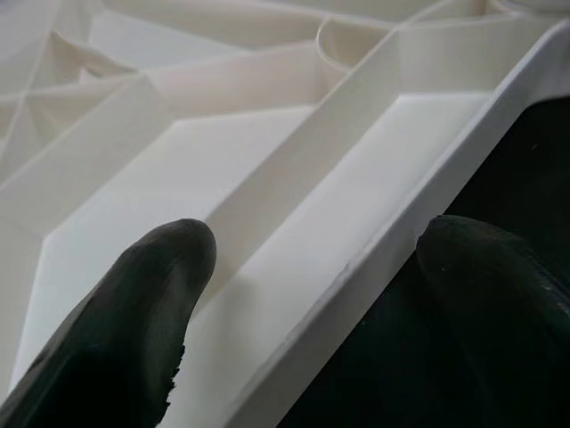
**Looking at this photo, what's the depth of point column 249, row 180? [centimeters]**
approximately 13.1 centimeters

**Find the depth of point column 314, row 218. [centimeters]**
approximately 13.6 centimeters

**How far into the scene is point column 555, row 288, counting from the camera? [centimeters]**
approximately 6.1 centimeters

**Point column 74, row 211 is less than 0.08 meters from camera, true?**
nope

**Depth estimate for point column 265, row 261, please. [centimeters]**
approximately 13.2 centimeters

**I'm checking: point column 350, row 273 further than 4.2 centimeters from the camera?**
yep

